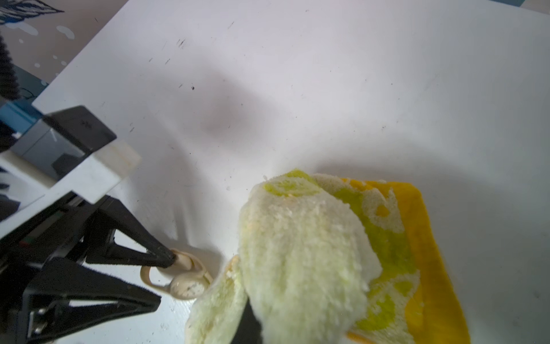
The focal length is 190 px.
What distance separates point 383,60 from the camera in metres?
0.210

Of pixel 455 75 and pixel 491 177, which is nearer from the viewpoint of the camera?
pixel 491 177

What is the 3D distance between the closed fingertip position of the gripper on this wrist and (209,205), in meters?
0.139

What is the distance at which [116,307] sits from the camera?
15.1 cm

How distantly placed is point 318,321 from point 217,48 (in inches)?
12.85

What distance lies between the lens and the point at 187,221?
0.707ft

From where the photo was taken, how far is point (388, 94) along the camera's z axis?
0.197 m

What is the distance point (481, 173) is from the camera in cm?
15.7

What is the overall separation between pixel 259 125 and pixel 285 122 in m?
0.030

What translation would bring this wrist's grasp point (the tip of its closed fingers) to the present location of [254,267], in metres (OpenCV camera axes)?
(-0.008, -0.015, -0.020)

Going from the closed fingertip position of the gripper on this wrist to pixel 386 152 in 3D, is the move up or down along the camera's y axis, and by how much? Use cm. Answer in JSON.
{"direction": "up", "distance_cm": 6.6}

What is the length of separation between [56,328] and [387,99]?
0.326 metres

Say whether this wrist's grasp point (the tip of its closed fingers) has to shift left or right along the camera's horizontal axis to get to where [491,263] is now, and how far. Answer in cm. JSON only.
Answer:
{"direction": "right", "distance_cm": 15.8}

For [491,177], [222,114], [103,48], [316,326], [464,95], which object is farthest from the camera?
[103,48]

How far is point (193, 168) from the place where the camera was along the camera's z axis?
0.234 m

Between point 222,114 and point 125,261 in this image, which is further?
point 222,114

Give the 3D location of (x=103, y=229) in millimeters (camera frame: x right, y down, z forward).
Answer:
(-148, 48, 168)

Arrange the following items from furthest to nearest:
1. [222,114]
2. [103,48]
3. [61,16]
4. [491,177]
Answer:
1. [61,16]
2. [103,48]
3. [222,114]
4. [491,177]

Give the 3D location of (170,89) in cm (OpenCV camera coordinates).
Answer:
(-15.6, -11.3, 29.0)

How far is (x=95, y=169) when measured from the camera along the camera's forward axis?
113mm

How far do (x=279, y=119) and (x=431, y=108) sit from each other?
148mm

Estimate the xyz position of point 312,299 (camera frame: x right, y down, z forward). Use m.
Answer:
(0.013, 0.041, 0.065)

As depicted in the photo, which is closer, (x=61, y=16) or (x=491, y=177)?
(x=491, y=177)

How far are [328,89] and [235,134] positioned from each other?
0.385 ft

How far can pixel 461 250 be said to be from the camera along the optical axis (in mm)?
146

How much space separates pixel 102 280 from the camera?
137 millimetres

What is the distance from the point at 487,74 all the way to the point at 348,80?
0.400ft
